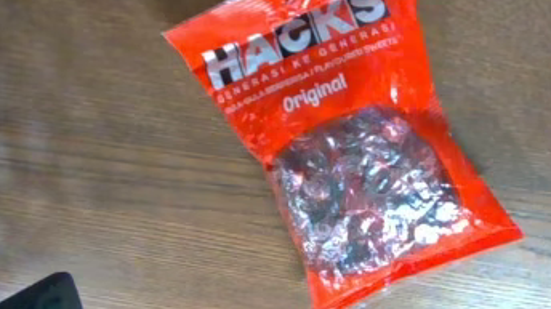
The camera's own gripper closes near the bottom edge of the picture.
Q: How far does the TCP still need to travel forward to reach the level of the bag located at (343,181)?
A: 12.8 cm
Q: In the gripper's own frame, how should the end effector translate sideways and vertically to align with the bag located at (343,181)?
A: 0.2 cm right / 5.9 cm down
